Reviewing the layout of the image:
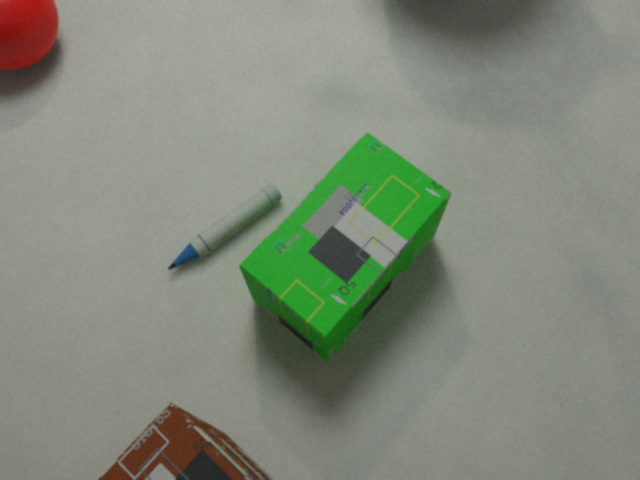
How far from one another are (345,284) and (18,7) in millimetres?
328

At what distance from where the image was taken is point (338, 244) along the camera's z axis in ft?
1.284

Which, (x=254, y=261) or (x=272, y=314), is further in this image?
(x=272, y=314)

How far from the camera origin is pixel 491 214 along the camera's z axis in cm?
48.1

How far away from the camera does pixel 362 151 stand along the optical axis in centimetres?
41.5

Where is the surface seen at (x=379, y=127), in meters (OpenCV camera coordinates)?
(0.047, -0.090, 0.510)

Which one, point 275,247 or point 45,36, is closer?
point 275,247

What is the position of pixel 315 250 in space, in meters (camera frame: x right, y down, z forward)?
(-0.003, 0.006, 0.390)

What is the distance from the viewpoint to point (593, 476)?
412 millimetres

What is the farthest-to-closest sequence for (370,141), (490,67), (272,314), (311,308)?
(490,67)
(272,314)
(370,141)
(311,308)

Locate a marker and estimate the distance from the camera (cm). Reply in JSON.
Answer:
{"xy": [228, 225], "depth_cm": 46.6}

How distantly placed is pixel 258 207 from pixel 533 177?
0.693ft

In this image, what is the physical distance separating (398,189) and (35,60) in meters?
0.322

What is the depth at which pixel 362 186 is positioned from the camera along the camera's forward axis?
0.406 m

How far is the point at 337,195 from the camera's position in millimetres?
404

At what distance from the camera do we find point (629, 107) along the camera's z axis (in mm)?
513

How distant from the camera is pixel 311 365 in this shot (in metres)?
0.442

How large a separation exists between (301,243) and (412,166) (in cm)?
8.8
